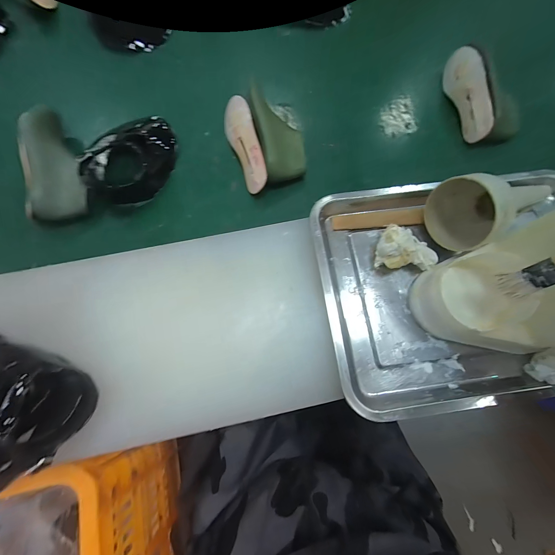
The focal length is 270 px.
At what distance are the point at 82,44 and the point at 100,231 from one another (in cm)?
50.1

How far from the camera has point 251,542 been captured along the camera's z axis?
314 millimetres

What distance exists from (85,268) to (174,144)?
26.3cm

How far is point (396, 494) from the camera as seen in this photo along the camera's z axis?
364 millimetres

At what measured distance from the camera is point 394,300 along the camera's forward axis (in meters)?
0.356

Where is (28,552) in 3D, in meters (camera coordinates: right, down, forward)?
(-0.373, 0.412, 0.408)

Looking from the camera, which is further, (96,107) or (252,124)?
(96,107)

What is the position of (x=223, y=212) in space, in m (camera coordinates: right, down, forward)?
(-0.089, -0.108, 0.453)

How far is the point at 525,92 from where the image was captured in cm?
58.9

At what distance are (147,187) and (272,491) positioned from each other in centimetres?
47.6

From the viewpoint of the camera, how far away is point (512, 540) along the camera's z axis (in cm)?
84.4

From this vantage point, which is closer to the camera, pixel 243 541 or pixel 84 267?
pixel 243 541

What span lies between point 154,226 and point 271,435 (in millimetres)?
373

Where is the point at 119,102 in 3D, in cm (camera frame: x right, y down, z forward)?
(-36.0, -39.9, 62.1)

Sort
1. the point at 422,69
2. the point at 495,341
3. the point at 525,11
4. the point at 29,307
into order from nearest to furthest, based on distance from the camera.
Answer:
1. the point at 495,341
2. the point at 29,307
3. the point at 525,11
4. the point at 422,69

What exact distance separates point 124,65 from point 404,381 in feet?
2.607

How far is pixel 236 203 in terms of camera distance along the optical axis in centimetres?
45.8

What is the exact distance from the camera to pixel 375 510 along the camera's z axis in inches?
13.04

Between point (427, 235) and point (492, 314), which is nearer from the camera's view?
point (492, 314)

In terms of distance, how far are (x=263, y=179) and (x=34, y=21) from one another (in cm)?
64.3

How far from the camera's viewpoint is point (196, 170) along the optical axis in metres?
0.476

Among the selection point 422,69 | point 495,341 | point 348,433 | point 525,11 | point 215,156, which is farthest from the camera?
point 422,69

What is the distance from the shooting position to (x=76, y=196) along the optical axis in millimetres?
420
